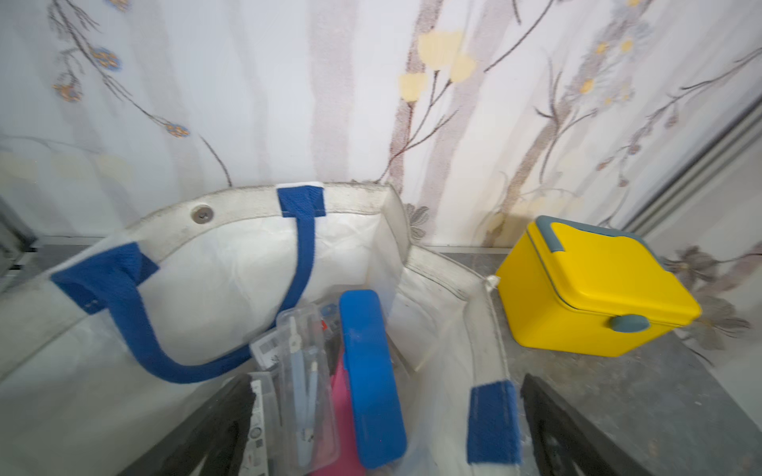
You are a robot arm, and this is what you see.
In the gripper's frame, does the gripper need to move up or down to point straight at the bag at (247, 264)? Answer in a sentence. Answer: For pointing at the bag at (247, 264), the required vertical shift in the gripper frame is down.
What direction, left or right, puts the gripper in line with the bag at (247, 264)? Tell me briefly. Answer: Left, I think.
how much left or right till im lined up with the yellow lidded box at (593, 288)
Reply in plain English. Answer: 26.0 cm right to line up with the yellow lidded box at (593, 288).
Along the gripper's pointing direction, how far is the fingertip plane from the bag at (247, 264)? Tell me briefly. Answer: Roughly 15.2 cm ahead of the tips.
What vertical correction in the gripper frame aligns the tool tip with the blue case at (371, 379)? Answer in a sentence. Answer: In the gripper's own frame, the vertical correction needed to align with the blue case at (371, 379) is 15.3 cm down.
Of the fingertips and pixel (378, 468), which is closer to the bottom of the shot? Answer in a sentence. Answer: Pixel (378, 468) is nearer the bottom of the shot than the fingertips.
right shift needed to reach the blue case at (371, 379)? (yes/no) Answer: No
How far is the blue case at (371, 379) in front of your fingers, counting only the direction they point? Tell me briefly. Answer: Around 11.5 cm to go.
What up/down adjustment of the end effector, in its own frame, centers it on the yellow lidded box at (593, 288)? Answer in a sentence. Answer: The TCP, moving up or down in the end effector's frame to center on the yellow lidded box at (593, 288), needs to go 12.0 cm down.
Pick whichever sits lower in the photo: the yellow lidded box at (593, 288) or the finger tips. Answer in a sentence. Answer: The finger tips are lower in the photo.
